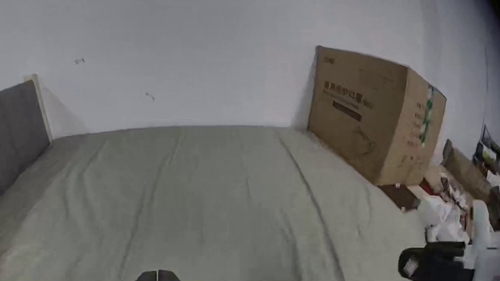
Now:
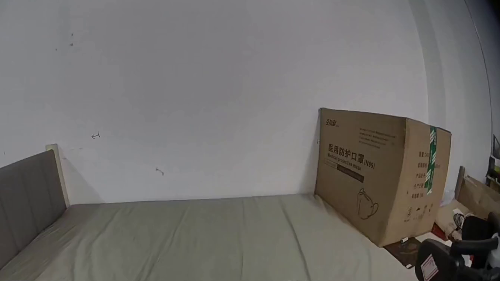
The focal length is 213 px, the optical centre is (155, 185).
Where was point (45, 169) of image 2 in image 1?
[26, 100]
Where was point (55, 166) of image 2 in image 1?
[36, 97]
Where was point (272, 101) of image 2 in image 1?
[270, 32]
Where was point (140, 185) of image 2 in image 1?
[129, 112]
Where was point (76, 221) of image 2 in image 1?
[63, 152]
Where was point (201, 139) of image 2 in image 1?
[195, 63]
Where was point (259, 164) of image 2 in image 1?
[254, 93]
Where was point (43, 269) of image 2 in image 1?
[32, 205]
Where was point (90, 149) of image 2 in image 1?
[74, 75]
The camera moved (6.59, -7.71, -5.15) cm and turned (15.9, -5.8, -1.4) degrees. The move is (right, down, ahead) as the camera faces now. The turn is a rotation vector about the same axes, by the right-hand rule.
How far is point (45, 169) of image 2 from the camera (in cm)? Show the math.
In image 1: (26, 100)
Lens distortion: too large to triangulate
Depth ≈ 101.3 cm
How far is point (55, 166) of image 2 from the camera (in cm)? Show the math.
In image 1: (36, 97)
Lens distortion: too large to triangulate
Depth ≈ 111.0 cm
